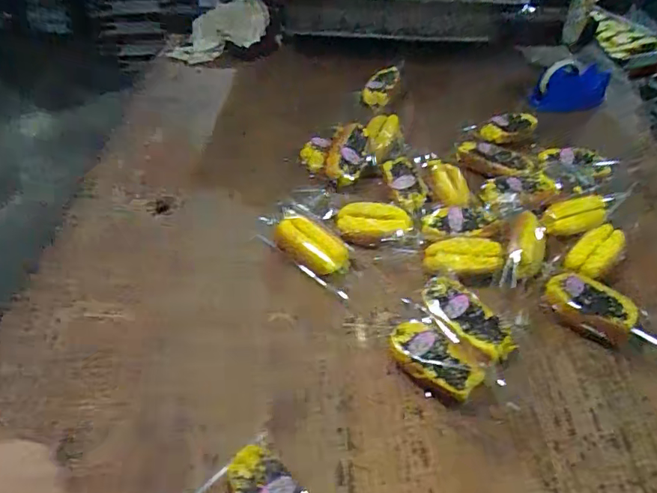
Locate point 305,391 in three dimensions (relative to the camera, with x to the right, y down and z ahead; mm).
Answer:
(-30, 183, 636)

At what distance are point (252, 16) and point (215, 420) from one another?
103.1cm

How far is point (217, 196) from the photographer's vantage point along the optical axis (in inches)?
35.26

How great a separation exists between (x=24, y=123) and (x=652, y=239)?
2514 millimetres

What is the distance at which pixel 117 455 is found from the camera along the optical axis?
1.838 ft

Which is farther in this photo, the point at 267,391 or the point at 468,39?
the point at 468,39

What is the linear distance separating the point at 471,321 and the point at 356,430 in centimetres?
21.8

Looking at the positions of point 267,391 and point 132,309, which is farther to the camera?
point 132,309

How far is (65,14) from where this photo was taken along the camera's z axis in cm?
242.7

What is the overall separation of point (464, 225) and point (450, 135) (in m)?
0.608

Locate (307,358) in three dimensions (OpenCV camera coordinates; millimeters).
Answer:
(-28, 148, 667)

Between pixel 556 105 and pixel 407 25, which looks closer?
pixel 556 105

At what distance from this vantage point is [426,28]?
4.075 ft

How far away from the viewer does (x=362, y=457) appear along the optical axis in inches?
22.82

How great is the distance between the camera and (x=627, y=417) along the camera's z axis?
2.094ft

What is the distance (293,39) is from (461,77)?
0.459m

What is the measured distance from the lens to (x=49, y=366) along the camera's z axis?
2.069ft

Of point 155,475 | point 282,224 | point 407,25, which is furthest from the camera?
point 407,25

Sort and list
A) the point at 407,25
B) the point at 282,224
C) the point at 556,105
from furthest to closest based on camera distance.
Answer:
the point at 407,25 → the point at 556,105 → the point at 282,224

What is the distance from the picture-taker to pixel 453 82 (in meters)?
1.303

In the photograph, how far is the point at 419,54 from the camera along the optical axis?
4.213 feet

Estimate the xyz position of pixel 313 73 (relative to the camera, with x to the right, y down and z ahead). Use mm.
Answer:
(-37, -417, 1218)

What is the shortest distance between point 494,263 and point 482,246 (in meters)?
0.032
